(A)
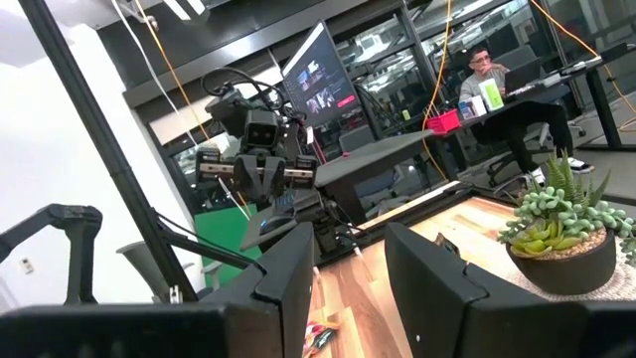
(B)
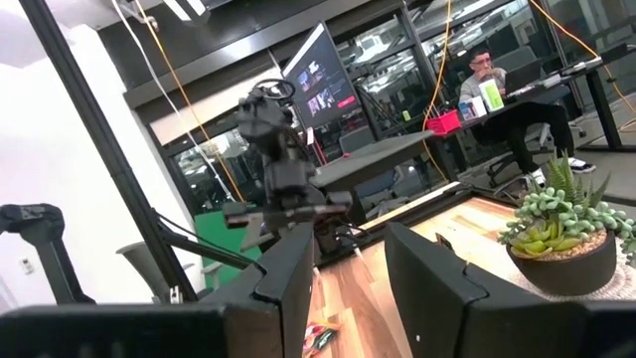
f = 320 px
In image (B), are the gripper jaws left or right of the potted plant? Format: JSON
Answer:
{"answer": "left"}
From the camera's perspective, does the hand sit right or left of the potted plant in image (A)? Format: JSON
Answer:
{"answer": "left"}
